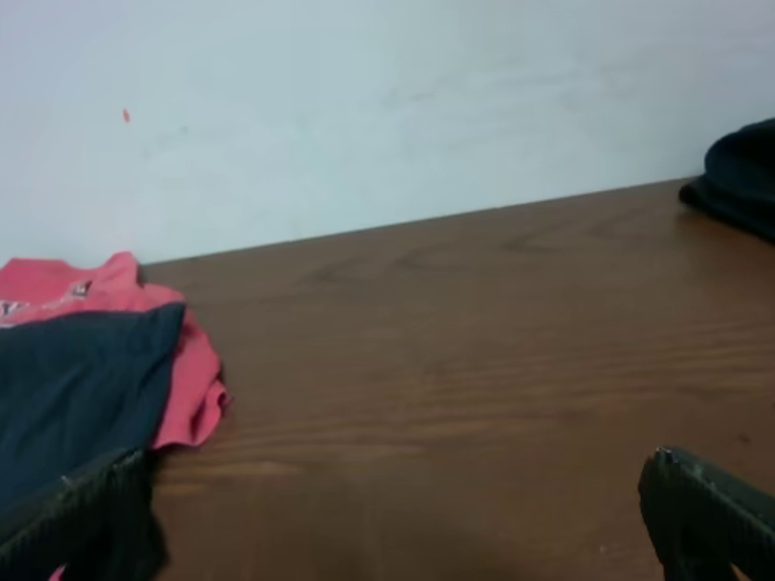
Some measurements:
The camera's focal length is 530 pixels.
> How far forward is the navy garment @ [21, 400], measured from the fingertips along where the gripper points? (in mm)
about 206 millimeters
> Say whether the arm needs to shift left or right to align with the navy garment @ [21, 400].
left
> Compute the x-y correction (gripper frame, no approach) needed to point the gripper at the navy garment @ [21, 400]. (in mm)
left: 249 millimeters, down: 144 millimeters
